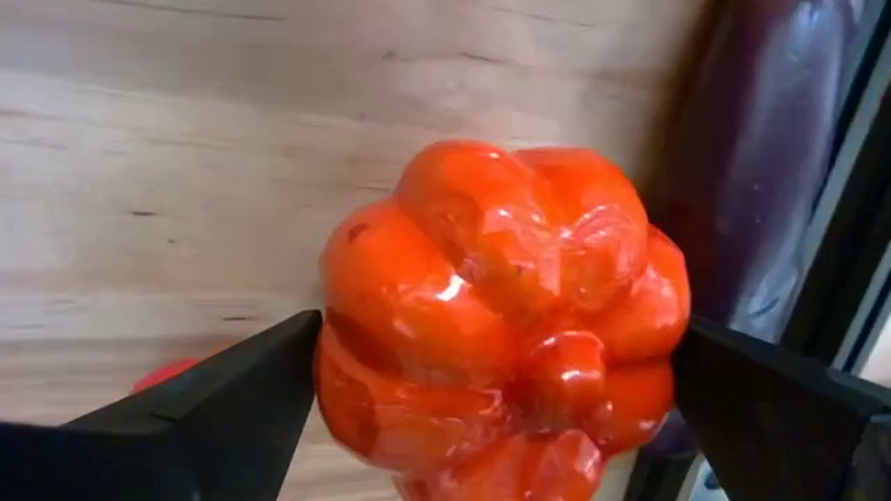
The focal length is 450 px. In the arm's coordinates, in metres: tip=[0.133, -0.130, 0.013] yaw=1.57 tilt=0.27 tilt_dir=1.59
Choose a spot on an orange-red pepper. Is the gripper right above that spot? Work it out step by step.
Orange-red pepper: pixel (503, 320)
Going straight down, the gripper lands at: (498, 328)
Offset right in the image ≈ -0.010 m
Offset up in the image ≈ 0.018 m
Image right, in the arm's axes = (cos(yaw), sin(yaw)) = (cos(1.57), sin(1.57)) = (0.001, 1.000)
Image up, in the arm's axes = (-sin(yaw), cos(yaw)) = (-1.000, 0.001)
Move = offset right × image right + offset up × image up = -0.010 × (0.001, 1.000) + 0.018 × (-1.000, 0.001) = (-0.018, -0.010) m
Goal = tip + move = (0.133, -0.130) + (-0.018, -0.010) = (0.115, -0.140) m
Distance to move = √((-0.018)² + (-0.010)²) = 0.021 m
Lined up (within 0.02 m)? 0.021 ≥ 0.02, so no
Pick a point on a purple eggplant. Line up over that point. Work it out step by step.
Purple eggplant: pixel (780, 166)
Going straight down, the gripper lands at: (498, 328)
Offset right in the image ≈ 0.073 m
Offset up in the image ≈ 0.036 m
Image right, in the arm's axes = (cos(yaw), sin(yaw)) = (cos(1.57), sin(1.57)) = (0.001, 1.000)
Image up, in the arm's axes = (-sin(yaw), cos(yaw)) = (-1.000, 0.001)
Move = offset right × image right + offset up × image up = 0.073 × (0.001, 1.000) + 0.036 × (-1.000, 0.001) = (-0.036, 0.073) m
Goal = tip + move = (0.133, -0.130) + (-0.036, 0.073) = (0.097, -0.057) m
Distance to move = √((-0.036)² + 0.073²) = 0.081 m
Lined up before moving (within 0.02 m)? 0.081 ≥ 0.02, so no
